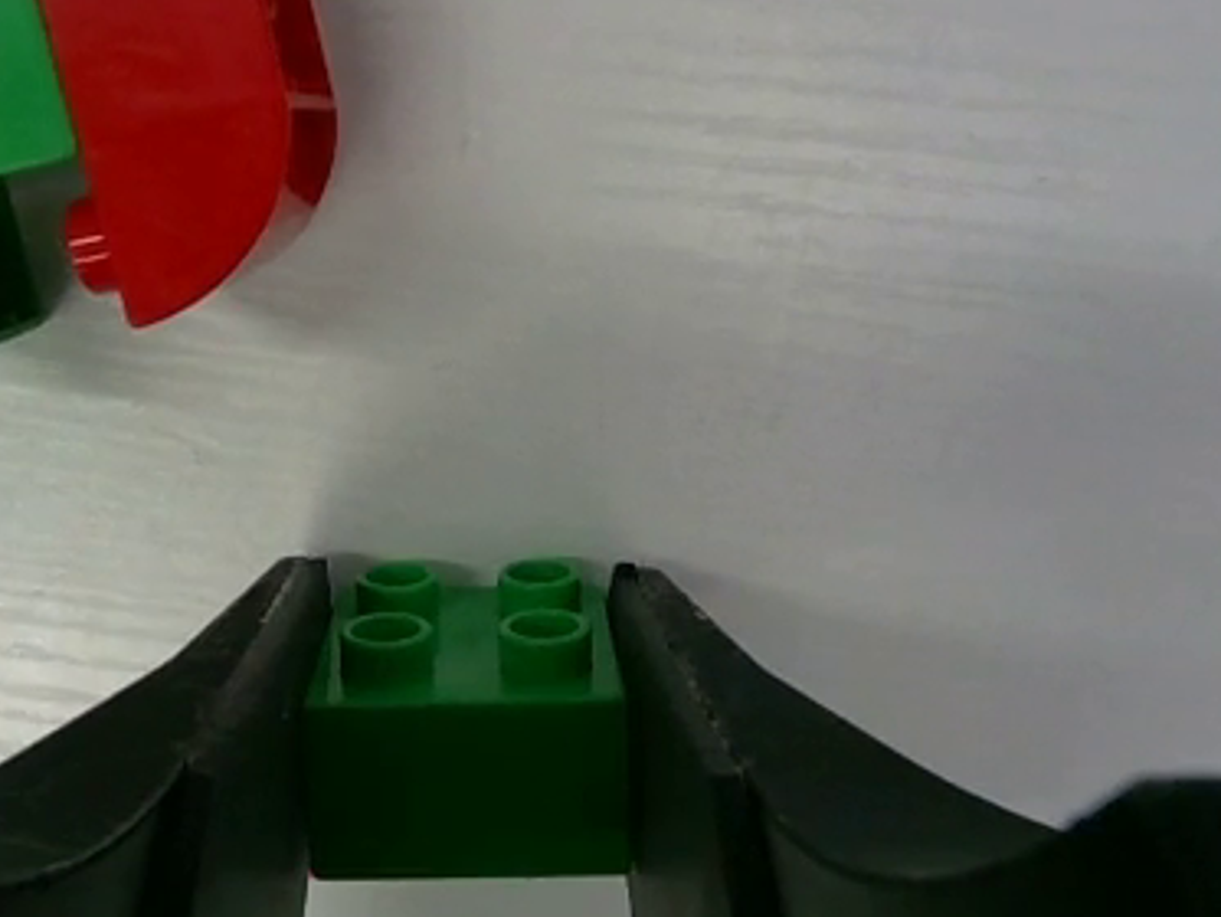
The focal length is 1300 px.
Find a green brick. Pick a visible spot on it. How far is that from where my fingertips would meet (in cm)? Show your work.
Where the fingertips would meet: pixel (467, 591), depth ≈ 14.9 cm
Green brick: pixel (466, 751), depth ≈ 12.2 cm
Ahead = object depth - fingertip depth = 12.2 - 14.9 = -2.7 cm
Right of the fingertips ≈ 0.0 cm
Down from the fingertips ≈ 1.1 cm
Distance = √(ahead² + right² + down²) = √((-2.7)² + 0.0² + 1.1²) = 2.9 cm
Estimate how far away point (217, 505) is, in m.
0.15
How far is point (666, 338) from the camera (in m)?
0.15
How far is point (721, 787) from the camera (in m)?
0.08
